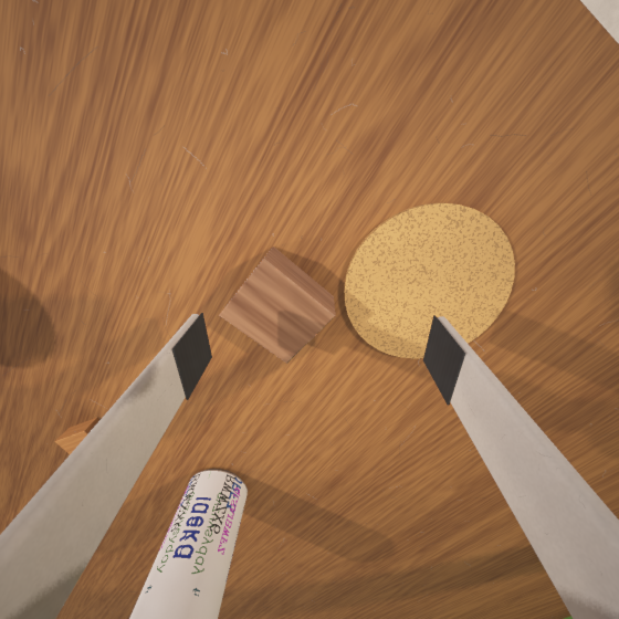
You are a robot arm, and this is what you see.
(1) Measure the straight-line distance from the spot at (401, 229) to the coaster at (428, 276).
Solution: 32 mm
(2) Can you tell me whether the coaster at (428, 276) or the can at (196, 551) is closer to the camera?
Solution: the coaster
(3) In this image, which is closer: the spot at (101, 549) or the block at (280, 306)?
Solution: the block at (280, 306)
(4) For this image, is the camera closer to the spot at (392, 37) or not, when compared with the spot at (590, 344)? Answer yes or no.
Solution: yes
(5) Estimate the camera's range to the spot at (261, 406).
Solution: 209 mm
(6) Please estimate how far the can at (196, 551) lies from the spot at (588, 176).
Solution: 321 mm
